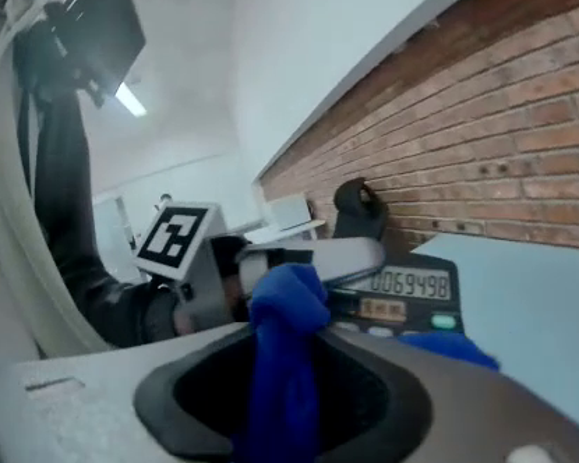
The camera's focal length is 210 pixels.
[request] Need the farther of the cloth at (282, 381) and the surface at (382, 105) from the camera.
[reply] The surface at (382, 105) is more distant.
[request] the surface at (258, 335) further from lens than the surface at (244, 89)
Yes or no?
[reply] no
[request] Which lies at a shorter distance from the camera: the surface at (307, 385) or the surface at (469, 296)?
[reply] The surface at (307, 385) is nearer.
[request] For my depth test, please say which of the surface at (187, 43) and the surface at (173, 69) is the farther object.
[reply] The surface at (173, 69) is deeper.
